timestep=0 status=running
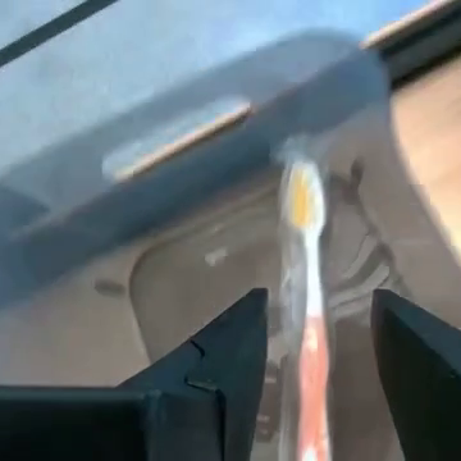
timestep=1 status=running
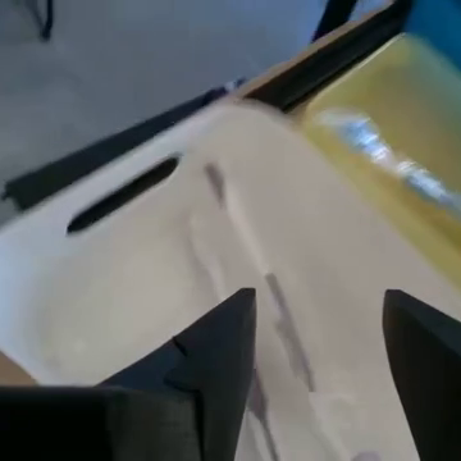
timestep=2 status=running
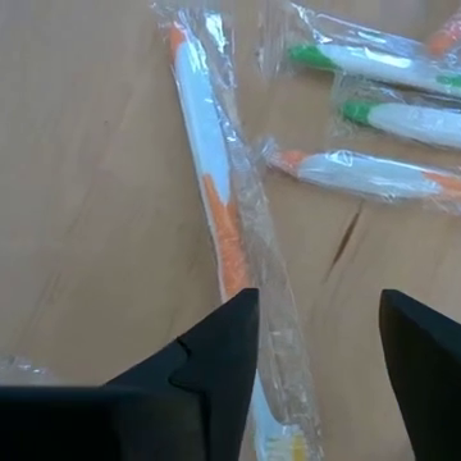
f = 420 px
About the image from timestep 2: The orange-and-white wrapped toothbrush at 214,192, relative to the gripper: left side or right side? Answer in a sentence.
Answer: Compared with the jaws, the orange-and-white wrapped toothbrush at 214,192 is off to the left.
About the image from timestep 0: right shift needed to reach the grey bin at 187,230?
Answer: Nope
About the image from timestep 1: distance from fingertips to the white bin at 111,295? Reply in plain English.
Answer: Straight-line range from the fingertips to the white bin at 111,295: 0.134 m.
